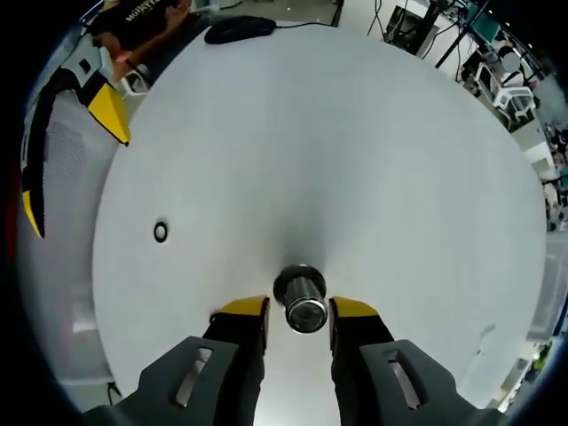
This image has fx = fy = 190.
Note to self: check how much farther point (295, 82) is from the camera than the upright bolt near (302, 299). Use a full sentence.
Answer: Along the optical axis, point (295, 82) is offset behind the upright bolt near (302, 299) by 8.6 centimeters.
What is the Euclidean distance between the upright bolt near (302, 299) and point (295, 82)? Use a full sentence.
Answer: The Euclidean distance from the upright bolt near (302, 299) to point (295, 82) measures 20.2 centimeters.
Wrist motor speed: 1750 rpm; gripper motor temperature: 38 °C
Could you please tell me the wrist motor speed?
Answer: The wrist motor speed is 1750 rpm.
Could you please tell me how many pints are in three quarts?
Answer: Six pints.
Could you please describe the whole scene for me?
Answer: Two dark gripper fingers with yellow tips reach in from the bottom of the view, with a shiny metal cylindrical part between them on a pale table. A small dark ring lies to the left, and a black computer mouse sits near the top edge. Part of a person, another gripper with yellow tips and a cluttered room can be seen around the edges.
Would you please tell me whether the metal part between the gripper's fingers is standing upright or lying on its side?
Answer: It appears to be standing upright.
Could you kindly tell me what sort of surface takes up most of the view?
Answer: It is a smooth, pale tabletop.
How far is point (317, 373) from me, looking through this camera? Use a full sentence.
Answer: Point (317, 373) is at a depth of 12.6 centimeters.
